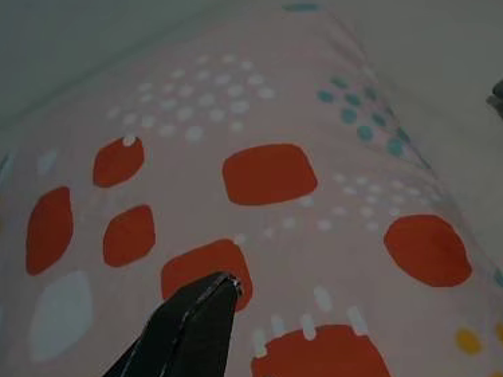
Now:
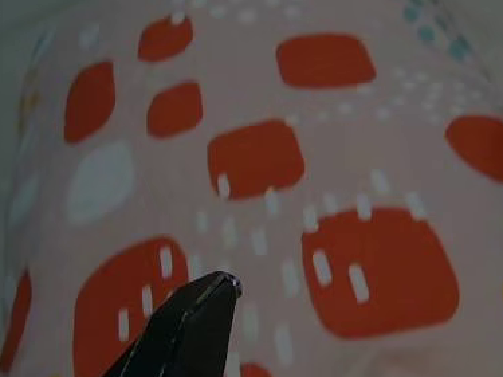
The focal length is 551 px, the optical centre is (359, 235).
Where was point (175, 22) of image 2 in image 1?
[126, 144]
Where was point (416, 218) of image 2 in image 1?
[358, 333]
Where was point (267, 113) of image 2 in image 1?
[216, 234]
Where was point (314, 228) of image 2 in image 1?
[263, 353]
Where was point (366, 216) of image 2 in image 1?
[312, 336]
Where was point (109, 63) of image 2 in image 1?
[66, 189]
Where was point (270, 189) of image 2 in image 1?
hidden
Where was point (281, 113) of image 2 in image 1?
[229, 233]
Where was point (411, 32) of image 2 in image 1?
[350, 135]
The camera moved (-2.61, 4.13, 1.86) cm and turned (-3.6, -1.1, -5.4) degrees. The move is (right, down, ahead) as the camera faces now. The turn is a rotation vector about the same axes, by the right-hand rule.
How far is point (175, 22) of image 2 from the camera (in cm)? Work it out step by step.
In image 1: (126, 144)
Lens distortion: small
Corrected for the turn = (126, 144) rotated by (3.6, 1.1, 5.4) degrees = (147, 88)
Disparity in y = 88 − 22 = 66 px
Pixels from centre = 88 − 235 = -147 px
Depth = (focal length × move down − pixels from centre × move ahead) / disparity = (551 × 4.13 − (-147) × 1.86) / 66 = (2275.63 − (-273.42)) / 66 = 2549.05 / 66 = 38.6 cm
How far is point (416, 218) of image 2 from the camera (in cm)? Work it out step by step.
In image 1: (358, 333)
Lens distortion: small
Corrected for the turn = (358, 333) rotated by (3.6, 1.1, 5.4) degrees = (361, 298)
Disparity in y = 298 − 218 = 80 px
Pixels from centre = 298 − 235 = 63 px
Depth = (focal length × move down − pixels from centre × move ahead) / disparity = (551 × 4.13 − 63 × 1.86) / 80 = (2275.63 − 117.18) / 80 = 2158.45 / 80 = 27.0 cm
